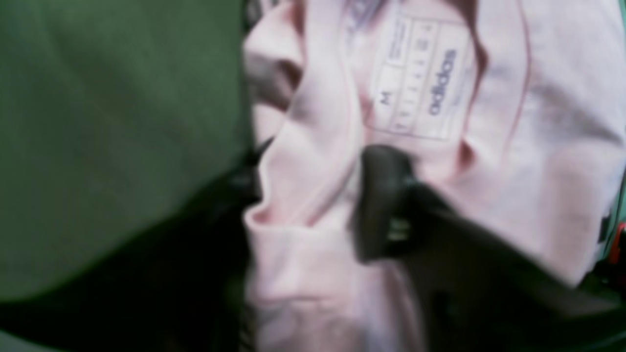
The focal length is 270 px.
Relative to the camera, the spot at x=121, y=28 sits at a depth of 8.1 cm.
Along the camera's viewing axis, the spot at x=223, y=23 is 9.3 cm out.
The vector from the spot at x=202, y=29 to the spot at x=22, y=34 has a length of 4.9 cm.
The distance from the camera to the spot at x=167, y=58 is 8.7 cm.
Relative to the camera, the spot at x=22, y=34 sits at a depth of 7.3 cm.
